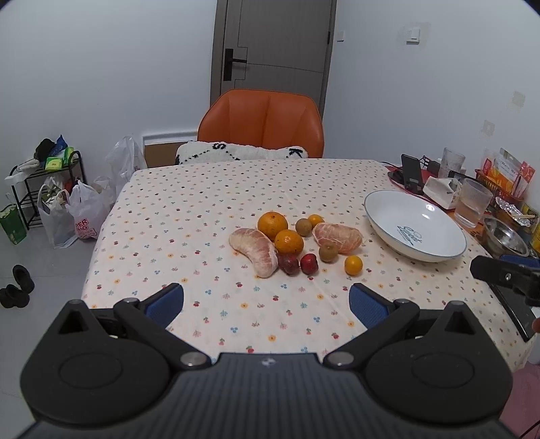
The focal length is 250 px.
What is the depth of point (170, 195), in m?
0.452
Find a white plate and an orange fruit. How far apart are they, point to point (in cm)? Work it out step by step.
White plate: pixel (411, 224), depth ≈ 43.1 cm
Orange fruit: pixel (270, 223), depth ≈ 35.2 cm
Gap in the image plane ≈ 27.4 cm
Depth gap = 43.1 − 35.2 = 7.9 cm
Distance = √(gap in the image plane² + depth gap²) = √(27.4² + 7.9²) = 28.5 cm
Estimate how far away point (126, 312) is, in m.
0.081
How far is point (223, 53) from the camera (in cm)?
139.8
